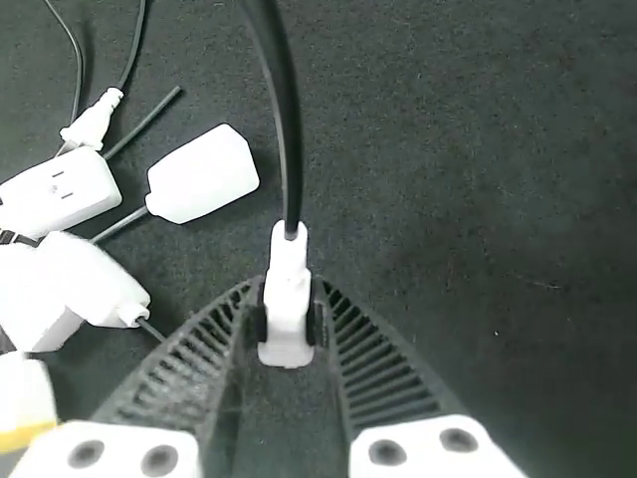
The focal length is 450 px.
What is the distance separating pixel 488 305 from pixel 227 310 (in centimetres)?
10.6

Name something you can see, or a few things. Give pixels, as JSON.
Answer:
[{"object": "thick black cord", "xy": [288, 134]}]

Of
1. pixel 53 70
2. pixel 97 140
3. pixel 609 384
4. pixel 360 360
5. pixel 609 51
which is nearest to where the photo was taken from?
pixel 360 360

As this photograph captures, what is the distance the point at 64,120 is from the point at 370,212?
0.19m

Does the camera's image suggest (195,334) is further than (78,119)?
No

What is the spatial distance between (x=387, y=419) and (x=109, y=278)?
0.15 meters

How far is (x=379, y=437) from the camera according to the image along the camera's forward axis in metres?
0.08

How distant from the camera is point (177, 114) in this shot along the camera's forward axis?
247 millimetres

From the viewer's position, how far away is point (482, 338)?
172 mm

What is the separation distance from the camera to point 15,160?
266 mm

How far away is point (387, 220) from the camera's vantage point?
19.6 centimetres

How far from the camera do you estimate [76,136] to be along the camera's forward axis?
0.808 ft

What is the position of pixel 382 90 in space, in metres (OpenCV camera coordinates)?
(0.034, -0.068, 0.219)

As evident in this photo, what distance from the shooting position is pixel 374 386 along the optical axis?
0.298ft

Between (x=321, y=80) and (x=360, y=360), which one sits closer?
(x=360, y=360)

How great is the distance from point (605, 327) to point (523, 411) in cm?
4.2

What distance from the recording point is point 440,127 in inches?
8.05

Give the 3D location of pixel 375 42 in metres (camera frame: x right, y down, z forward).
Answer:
(0.032, -0.096, 0.229)
